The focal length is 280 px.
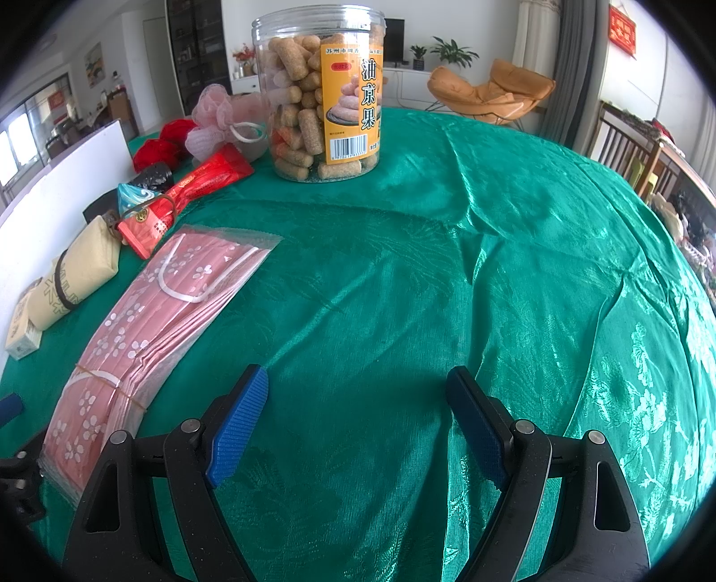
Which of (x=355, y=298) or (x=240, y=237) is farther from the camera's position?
(x=240, y=237)

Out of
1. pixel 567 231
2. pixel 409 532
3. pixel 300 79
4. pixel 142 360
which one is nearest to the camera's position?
pixel 409 532

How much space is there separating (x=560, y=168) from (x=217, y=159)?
43.1cm

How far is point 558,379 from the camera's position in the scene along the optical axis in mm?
111

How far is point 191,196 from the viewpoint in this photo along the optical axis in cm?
18.9

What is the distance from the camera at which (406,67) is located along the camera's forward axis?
190.3 cm

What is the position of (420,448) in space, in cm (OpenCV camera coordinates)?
(2.6, 6.1, 9.7)

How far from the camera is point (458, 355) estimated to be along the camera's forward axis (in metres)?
0.123

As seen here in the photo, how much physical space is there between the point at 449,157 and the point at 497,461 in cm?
28.4

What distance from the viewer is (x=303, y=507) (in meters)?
0.082

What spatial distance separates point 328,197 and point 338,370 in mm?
137

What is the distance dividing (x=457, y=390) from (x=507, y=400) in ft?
0.107

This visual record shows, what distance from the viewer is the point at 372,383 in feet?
0.379

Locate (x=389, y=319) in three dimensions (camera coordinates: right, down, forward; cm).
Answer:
(1.7, 1.1, 13.5)

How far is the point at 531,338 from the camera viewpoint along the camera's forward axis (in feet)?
0.414

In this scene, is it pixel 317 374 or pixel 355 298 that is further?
pixel 355 298

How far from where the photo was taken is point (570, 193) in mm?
236

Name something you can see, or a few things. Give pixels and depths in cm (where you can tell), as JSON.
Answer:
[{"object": "red packet", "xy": [188, 194], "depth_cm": 18.6}, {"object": "pink mesh puff", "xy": [219, 123]}]
